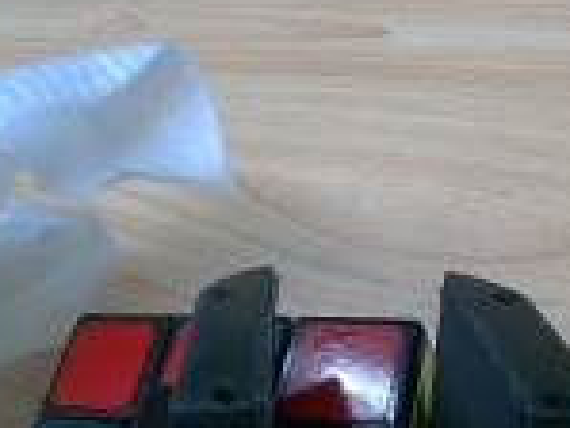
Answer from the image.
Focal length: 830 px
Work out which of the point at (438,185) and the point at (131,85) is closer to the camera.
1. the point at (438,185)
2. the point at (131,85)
2
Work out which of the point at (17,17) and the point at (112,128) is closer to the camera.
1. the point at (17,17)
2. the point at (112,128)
2
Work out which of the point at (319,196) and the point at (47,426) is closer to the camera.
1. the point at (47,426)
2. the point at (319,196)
1
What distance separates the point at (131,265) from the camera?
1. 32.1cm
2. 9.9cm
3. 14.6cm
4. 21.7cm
4
